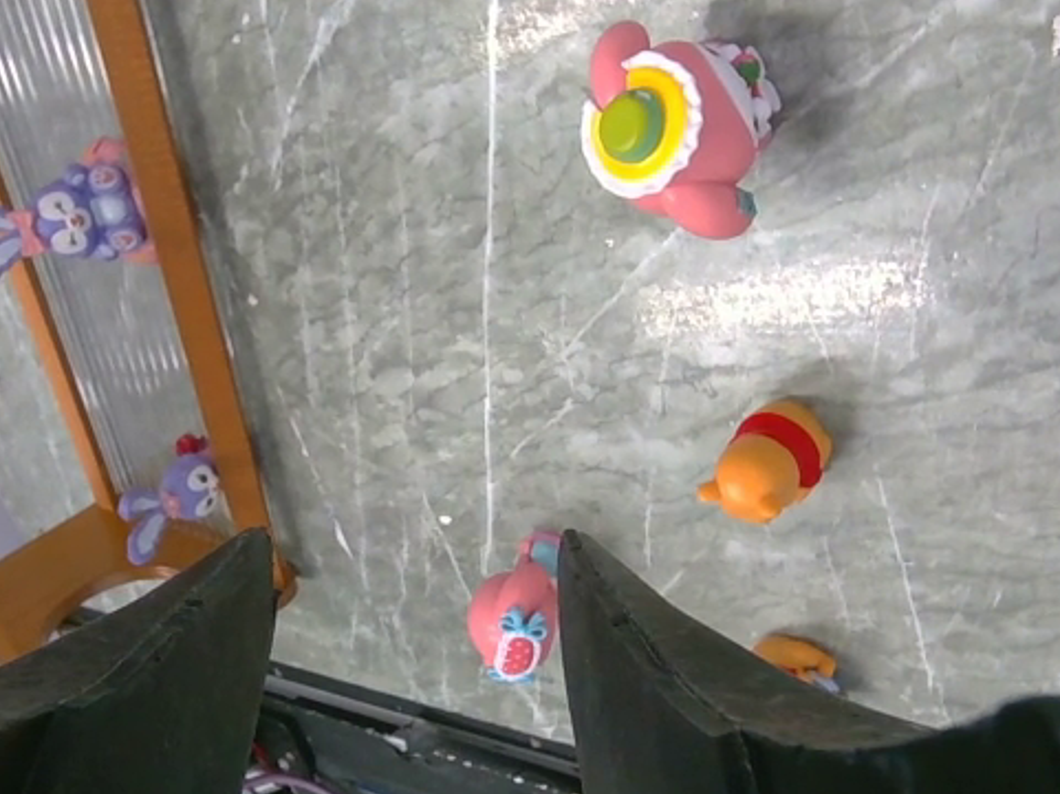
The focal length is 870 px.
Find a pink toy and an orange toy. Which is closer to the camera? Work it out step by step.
Pink toy: at (679, 111), depth ≈ 20.0 cm
Orange toy: at (776, 453), depth ≈ 25.3 cm
Depths: 20.0 < 25.3
Answer: pink toy
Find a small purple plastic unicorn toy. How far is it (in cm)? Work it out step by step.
Pixel: (190, 490)
Edge pixels: (128, 543), (211, 460)
Size in pixels = sqrt((211 - 128)^2 + (543 - 460)^2) = 117 px
True size ≈ 6.0 cm
Distance = focal length * true size / size in pixels = 870 * 6.0 / 117 = 44.6 cm
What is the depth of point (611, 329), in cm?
30.6
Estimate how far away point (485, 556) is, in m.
0.410
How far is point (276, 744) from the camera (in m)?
0.654
